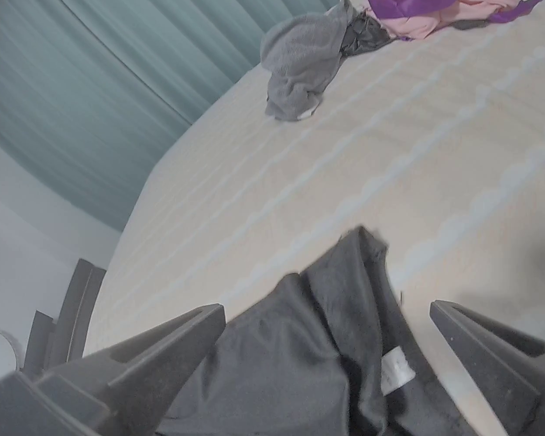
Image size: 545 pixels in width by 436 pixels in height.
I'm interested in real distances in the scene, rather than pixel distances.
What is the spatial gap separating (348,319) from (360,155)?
6.11 inches

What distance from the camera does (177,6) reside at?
998mm

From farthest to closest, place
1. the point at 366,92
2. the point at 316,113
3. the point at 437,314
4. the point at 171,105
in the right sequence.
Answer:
the point at 171,105 > the point at 316,113 > the point at 366,92 > the point at 437,314

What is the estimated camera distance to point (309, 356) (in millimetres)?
140

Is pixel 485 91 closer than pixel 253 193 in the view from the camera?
Yes

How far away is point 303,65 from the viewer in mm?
322

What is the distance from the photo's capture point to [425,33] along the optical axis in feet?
0.730

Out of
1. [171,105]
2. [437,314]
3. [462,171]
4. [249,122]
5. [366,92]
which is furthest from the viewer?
[171,105]

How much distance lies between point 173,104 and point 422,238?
1758 millimetres

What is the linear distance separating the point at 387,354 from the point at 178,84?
5.717ft

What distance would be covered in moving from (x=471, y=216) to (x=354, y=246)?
0.084 m

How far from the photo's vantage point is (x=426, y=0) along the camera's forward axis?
0.180m

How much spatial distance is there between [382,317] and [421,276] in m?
0.037

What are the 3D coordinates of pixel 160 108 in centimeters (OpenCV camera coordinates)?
(-83.5, -75.2, 148.0)

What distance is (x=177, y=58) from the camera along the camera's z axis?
1235mm

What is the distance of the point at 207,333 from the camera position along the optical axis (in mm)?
85

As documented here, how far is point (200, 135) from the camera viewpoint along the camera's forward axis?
886 millimetres

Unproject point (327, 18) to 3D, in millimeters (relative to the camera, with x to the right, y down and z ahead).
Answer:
(85, -373, 320)

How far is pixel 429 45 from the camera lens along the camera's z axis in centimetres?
21.2

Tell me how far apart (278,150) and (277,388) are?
0.292 m

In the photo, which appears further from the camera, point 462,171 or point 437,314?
point 462,171

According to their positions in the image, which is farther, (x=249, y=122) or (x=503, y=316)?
(x=249, y=122)

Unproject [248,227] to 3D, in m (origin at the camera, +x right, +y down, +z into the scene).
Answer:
(-0.030, 0.012, 0.288)
